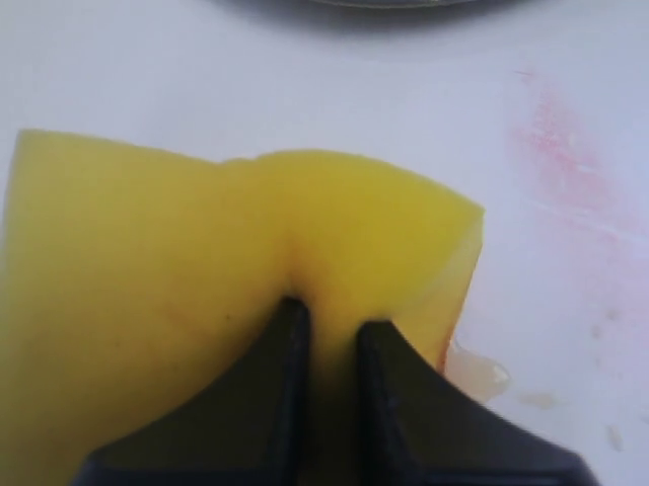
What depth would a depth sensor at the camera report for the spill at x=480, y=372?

15.4 centimetres

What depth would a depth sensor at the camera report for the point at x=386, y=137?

17.4 centimetres

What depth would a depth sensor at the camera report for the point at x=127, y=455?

5.5 centimetres

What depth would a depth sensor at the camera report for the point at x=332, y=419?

11.0 centimetres

